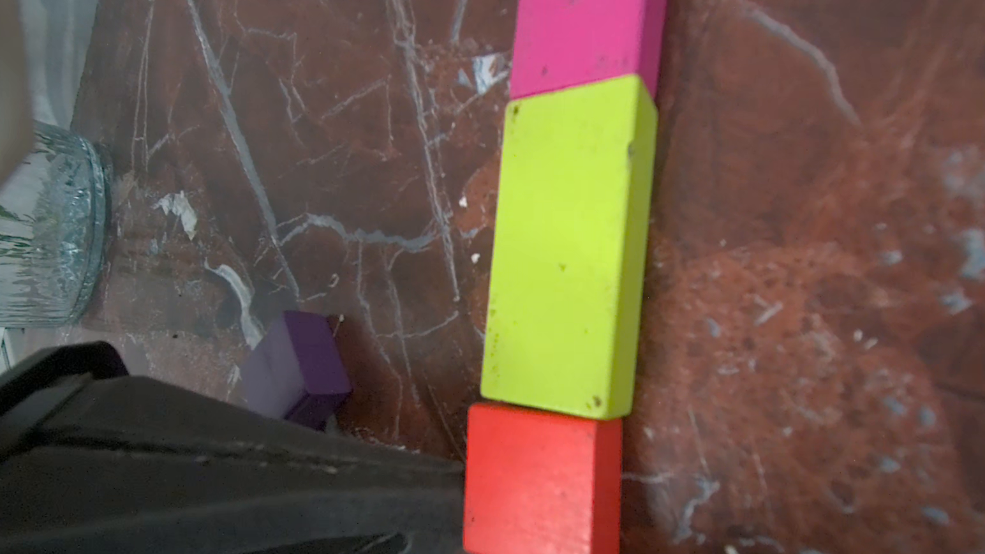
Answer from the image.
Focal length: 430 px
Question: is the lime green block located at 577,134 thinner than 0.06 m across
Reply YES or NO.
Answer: YES

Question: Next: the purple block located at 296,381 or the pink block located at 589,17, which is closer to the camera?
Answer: the pink block

